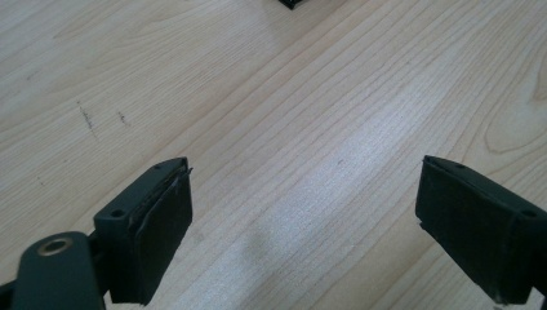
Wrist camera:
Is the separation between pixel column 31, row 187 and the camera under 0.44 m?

Yep

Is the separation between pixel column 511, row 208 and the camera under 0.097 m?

Yep

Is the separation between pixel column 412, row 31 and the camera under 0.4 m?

Yep

